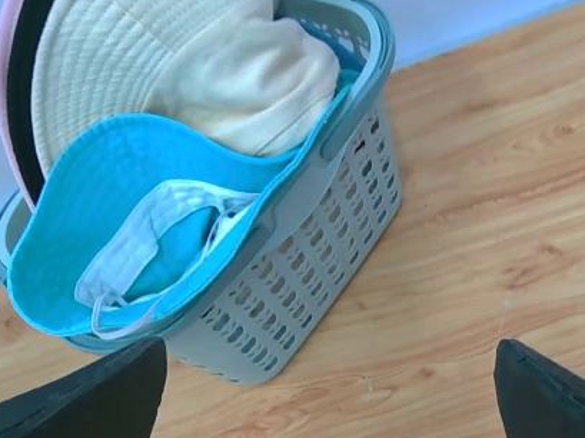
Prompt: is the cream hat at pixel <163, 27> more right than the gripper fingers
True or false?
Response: False

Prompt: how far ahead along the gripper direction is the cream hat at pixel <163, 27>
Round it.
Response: 8 in

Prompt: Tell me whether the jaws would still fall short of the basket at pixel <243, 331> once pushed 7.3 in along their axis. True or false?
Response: False

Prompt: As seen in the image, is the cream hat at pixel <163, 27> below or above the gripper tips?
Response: Above

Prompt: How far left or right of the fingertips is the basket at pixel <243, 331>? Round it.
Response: 3 in left

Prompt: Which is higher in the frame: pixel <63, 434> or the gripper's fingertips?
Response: The gripper's fingertips

